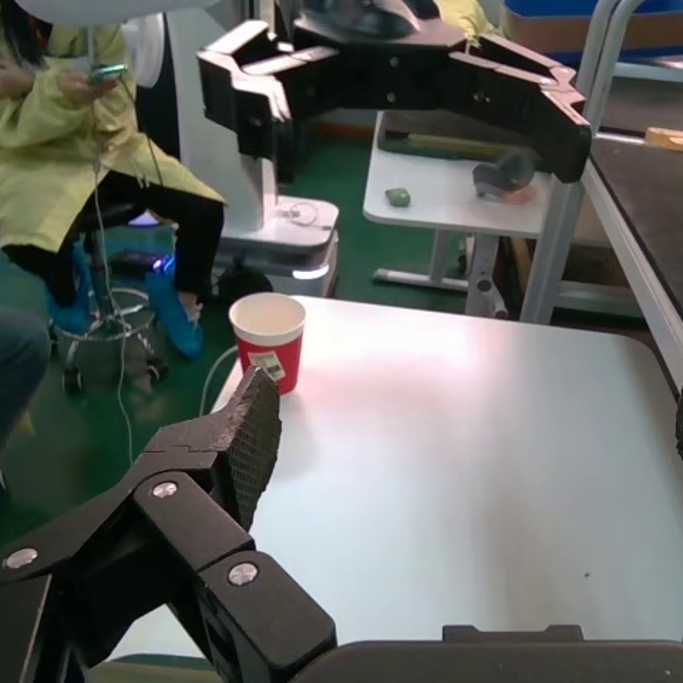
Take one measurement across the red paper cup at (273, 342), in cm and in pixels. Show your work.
Physical span ≈ 7.8 cm
Edge pixels: (235, 337), (302, 346)
Span in the image = √((302 - 235)² + (346 - 337)²) = 68 px
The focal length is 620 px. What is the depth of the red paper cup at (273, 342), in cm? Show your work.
Depth = focal length · physical span / span in the image = 620 · 7.8 / 68 = 71.1 cm
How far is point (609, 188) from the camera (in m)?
0.843
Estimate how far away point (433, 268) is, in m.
2.751
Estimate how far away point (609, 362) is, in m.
0.888
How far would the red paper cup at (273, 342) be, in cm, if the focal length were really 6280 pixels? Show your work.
Depth = focal length · physical span / span in the image = 6280 · 7.8 / 68 = 720.4 cm
